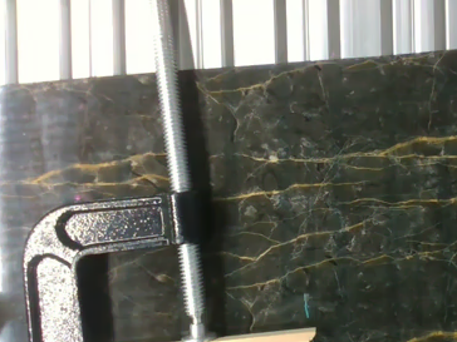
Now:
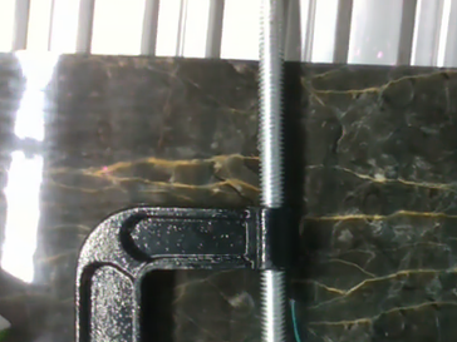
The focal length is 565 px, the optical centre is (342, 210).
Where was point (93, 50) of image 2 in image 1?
[20, 80]
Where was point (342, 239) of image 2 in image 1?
[247, 214]
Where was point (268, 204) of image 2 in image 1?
[176, 190]
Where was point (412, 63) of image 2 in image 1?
[288, 60]
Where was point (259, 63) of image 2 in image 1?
[156, 73]
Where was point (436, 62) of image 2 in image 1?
[308, 57]
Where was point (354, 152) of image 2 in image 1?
[249, 139]
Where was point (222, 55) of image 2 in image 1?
[128, 72]
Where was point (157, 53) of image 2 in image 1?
[74, 76]
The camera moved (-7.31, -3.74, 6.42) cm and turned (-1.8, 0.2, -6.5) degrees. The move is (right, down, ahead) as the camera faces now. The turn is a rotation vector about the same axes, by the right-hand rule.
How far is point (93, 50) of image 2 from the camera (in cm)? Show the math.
Same point in image 1: (20, 80)
Lens distortion: small
Corrected for the turn = (20, 80) rotated by (1.8, -0.2, 6.5) degrees = (33, 25)
Shift in x = 33 - 93 = -60 px
Pixels from centre = 33 - 342 = -309 px
Depth = (focal length * move right - pixels from centre * move ahead) / shift = (565 * (-7.31) - (-309) * 6.42) / (-60) = (-4130.15 - (-1983.78)) / (-60) = -2146.37 / (-60) = 35.8 cm
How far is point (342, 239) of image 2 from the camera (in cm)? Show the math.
Same point in image 1: (247, 214)
Lens distortion: small
Corrected for the turn = (247, 214) rotated by (1.8, -0.2, 6.5) degrees = (246, 185)
Shift in x = 246 - 342 = -96 px
Pixels from centre = 246 - 342 = -96 px
Depth = (focal length * move right - pixels from centre * move ahead) / shift = (565 * (-7.31) - (-96) * 6.42) / (-96) = (-4130.15 - (-616.32)) / (-96) = -3513.83 / (-96) = 36.6 cm
